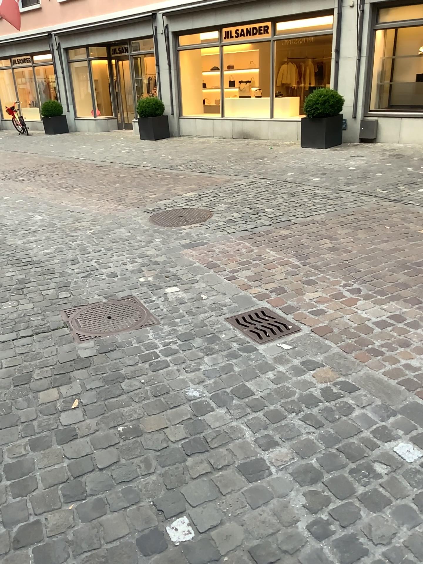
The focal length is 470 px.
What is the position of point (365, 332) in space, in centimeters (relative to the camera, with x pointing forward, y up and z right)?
(264, -32, 88)

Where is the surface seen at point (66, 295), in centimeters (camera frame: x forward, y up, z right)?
(334, -14, -103)

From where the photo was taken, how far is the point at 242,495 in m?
1.62

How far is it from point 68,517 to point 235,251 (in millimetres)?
2825

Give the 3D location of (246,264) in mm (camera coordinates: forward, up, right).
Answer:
(3795, 93, 293)

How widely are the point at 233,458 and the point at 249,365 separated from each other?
0.66m

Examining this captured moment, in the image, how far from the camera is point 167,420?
2012 mm

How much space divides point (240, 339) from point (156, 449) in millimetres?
965

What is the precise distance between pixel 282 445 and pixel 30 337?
165 cm

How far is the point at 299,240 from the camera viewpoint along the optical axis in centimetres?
424

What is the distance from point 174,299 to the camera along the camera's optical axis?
3227 mm

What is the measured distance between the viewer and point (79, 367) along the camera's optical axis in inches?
95.4

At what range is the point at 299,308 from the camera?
9.84 feet

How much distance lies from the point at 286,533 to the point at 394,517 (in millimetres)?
355

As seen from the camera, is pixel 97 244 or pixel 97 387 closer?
pixel 97 387

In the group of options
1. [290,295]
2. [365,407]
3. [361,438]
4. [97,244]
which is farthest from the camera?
[97,244]

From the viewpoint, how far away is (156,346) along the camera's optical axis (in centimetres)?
263

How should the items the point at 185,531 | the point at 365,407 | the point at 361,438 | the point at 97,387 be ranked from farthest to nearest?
1. the point at 97,387
2. the point at 365,407
3. the point at 361,438
4. the point at 185,531

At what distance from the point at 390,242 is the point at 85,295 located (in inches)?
101

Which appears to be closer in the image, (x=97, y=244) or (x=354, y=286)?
(x=354, y=286)

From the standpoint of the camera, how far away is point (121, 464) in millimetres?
1770

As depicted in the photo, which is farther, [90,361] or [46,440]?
[90,361]

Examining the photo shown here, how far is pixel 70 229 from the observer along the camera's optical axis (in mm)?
4953
